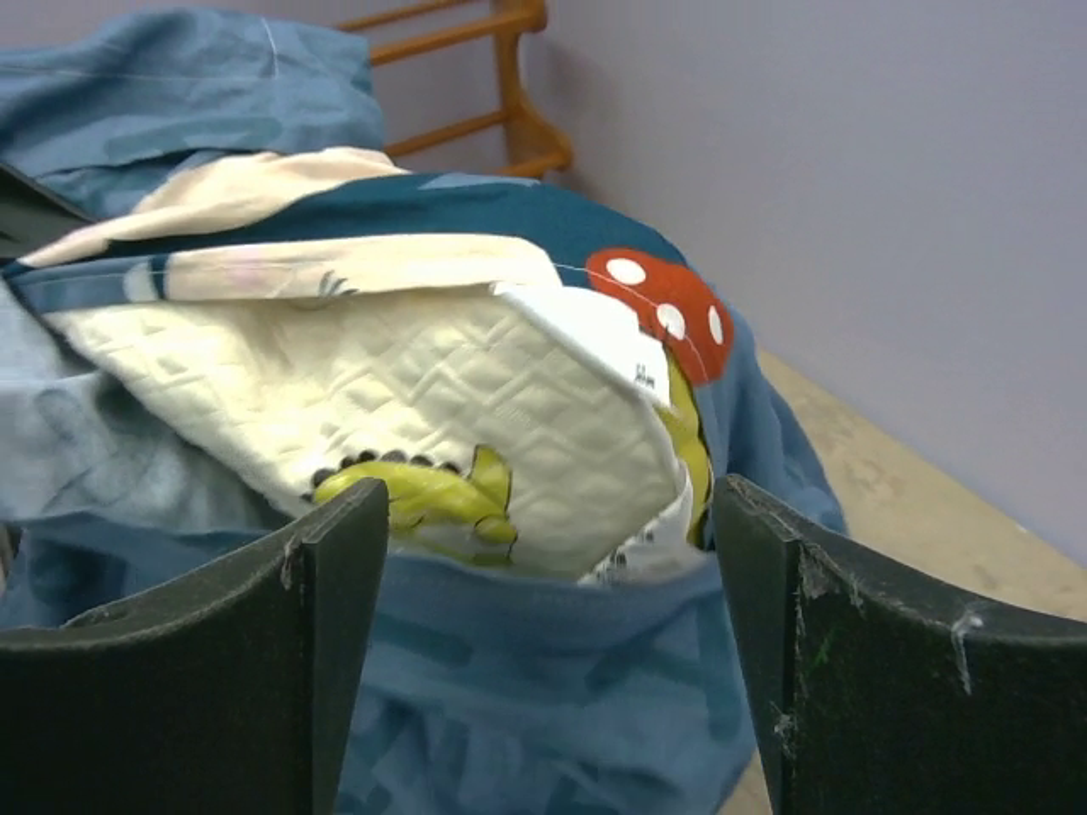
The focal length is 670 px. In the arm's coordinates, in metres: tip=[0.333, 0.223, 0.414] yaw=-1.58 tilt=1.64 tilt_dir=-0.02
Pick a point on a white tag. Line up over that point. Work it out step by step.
White tag: at (595, 330)
Spot straight below the gripper: (560, 600)
Gap right in the picture ≈ 0.012 m
Gap up in the picture ≈ 0.033 m
Picture right, in the arm's axes = (cos(yaw), sin(yaw)) = (cos(-1.58), sin(-1.58)) = (-0.009, -1.000)
Picture up, in the arm's axes = (-sin(yaw), cos(yaw)) = (1.000, -0.009)
Move = gap right * picture right + gap up * picture up = 0.012 * (-0.009, -1.000) + 0.033 * (1.000, -0.009) = (0.033, -0.012) m
New position = tip + move = (0.333, 0.223) + (0.033, -0.012) = (0.366, 0.211) m
Length of the move = sqrt(0.033^2 + (-0.012)^2) = 0.035 m
Lined up to begin with (within 0.02 m)? 0.035 >= 0.02, so no
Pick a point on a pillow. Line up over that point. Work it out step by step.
Pillow: at (461, 382)
Spot straight below the gripper: (560, 600)
Gap right in the picture ≈ -0.022 m
Gap up in the picture ≈ 0.032 m
Picture right, in the arm's axes = (cos(yaw), sin(yaw)) = (cos(-1.58), sin(-1.58)) = (-0.009, -1.000)
Picture up, in the arm's axes = (-sin(yaw), cos(yaw)) = (1.000, -0.009)
Move = gap right * picture right + gap up * picture up = -0.022 * (-0.009, -1.000) + 0.032 * (1.000, -0.009) = (0.032, 0.022) m
New position = tip + move = (0.333, 0.223) + (0.032, 0.022) = (0.365, 0.245) m
Length of the move = sqrt(0.032^2 + 0.022^2) = 0.039 m
Lined up to begin with (within 0.02 m)? 0.039 >= 0.02, so no
